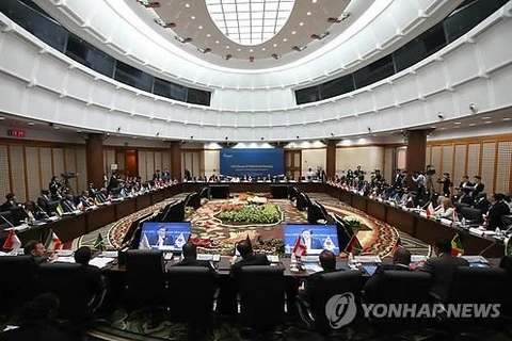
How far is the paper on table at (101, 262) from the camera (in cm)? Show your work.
Edge pixels: (88, 262), (112, 262)
True size: about 33.3 cm
Size in pixels = 112 - 88 = 24 px
Focal length: about 300 px
Depth = focal length * true size / size in pixels = 300 * 33.3 / 24 = 416.2 cm
